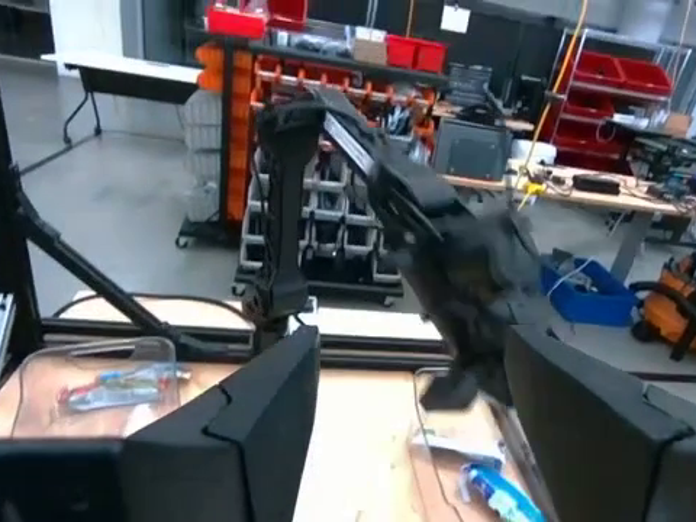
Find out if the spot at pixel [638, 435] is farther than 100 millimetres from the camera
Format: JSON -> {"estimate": false}
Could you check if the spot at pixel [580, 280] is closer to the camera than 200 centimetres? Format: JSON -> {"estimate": false}
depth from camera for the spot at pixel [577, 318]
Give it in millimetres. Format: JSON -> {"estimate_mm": 2785}
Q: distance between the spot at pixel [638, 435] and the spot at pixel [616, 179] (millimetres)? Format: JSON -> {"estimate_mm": 3227}
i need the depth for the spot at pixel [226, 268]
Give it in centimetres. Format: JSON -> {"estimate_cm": 273.3}
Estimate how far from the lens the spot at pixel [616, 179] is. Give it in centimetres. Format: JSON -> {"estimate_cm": 279.8}
